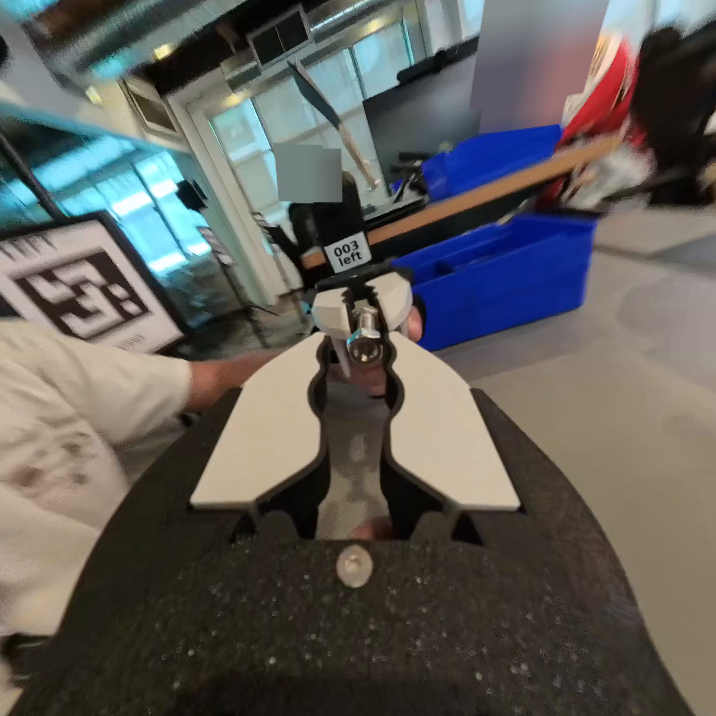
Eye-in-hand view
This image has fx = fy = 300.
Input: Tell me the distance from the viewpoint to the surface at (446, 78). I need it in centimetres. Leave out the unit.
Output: 310.8
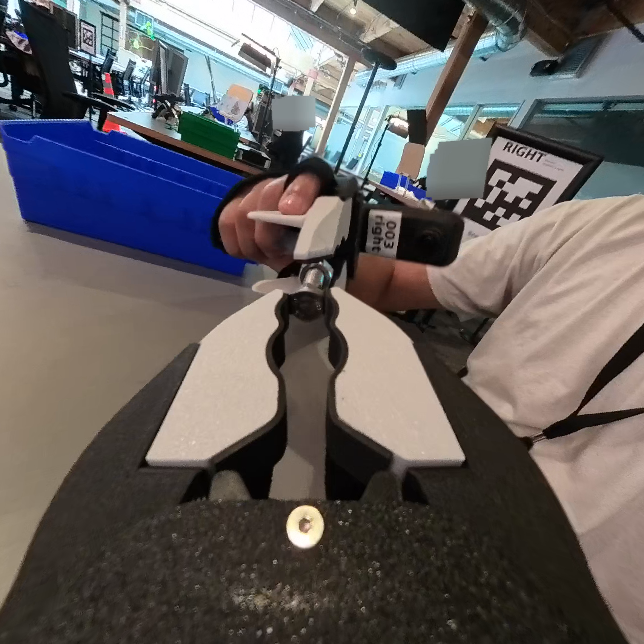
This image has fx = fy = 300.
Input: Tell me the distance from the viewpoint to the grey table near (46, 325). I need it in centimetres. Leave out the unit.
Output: 23.9
